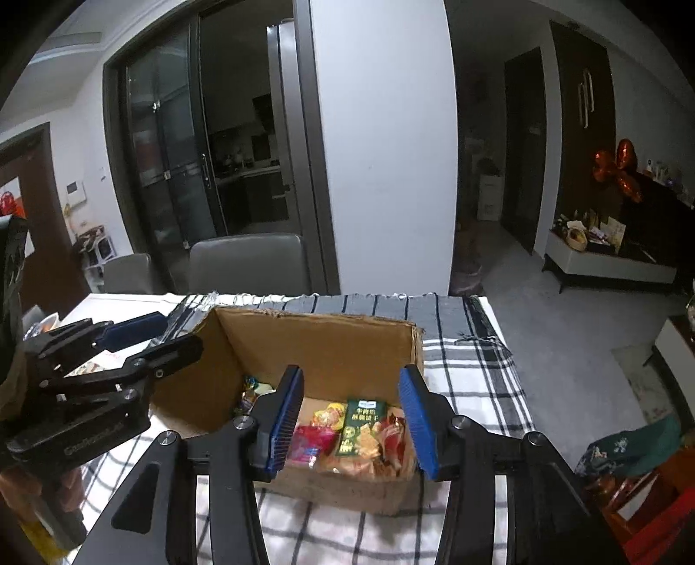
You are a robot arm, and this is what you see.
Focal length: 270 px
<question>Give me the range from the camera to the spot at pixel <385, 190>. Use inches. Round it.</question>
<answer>45 inches.</answer>
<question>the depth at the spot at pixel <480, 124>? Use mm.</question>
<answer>2483 millimetres.</answer>
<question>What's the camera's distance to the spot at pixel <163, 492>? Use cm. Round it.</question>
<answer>4 centimetres.</answer>
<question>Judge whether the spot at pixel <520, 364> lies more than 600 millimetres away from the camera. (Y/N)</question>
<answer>Y.</answer>
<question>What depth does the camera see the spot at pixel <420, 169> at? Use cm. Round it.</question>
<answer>106 centimetres.</answer>
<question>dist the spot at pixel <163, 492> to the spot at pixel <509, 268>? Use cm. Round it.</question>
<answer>245 centimetres.</answer>
